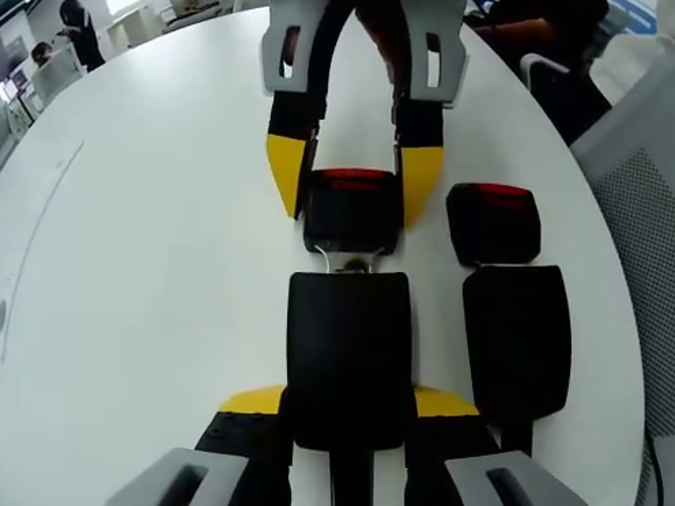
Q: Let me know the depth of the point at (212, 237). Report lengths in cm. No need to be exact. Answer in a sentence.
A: The point at (212, 237) sits about 17 centimetres away.
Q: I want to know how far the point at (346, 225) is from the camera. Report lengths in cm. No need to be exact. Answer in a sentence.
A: I'd say 14 centimetres.
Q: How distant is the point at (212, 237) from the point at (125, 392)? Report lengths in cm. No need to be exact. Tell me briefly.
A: Best guess: 11 centimetres.
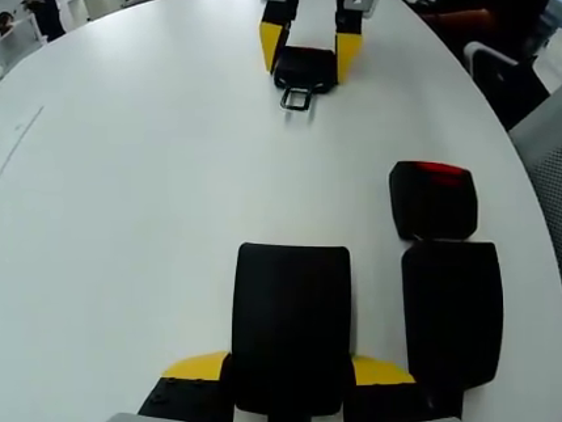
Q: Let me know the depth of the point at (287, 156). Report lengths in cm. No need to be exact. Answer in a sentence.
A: The point at (287, 156) sits about 19 centimetres away.
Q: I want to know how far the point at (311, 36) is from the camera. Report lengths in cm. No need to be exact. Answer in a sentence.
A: I'd say 29 centimetres.
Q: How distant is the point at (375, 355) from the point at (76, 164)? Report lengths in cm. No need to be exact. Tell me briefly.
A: Best guess: 26 centimetres.
